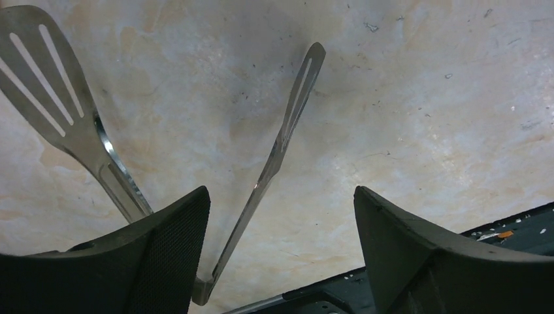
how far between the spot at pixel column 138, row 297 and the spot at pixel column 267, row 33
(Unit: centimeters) 11.2 cm
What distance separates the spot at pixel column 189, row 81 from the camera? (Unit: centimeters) 14.6 cm
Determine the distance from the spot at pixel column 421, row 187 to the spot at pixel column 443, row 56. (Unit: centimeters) 9.0 cm
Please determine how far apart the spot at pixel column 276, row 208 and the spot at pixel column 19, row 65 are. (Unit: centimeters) 17.0 cm
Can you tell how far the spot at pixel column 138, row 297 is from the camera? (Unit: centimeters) 7.4 cm
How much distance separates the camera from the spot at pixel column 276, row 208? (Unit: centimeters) 21.1 cm
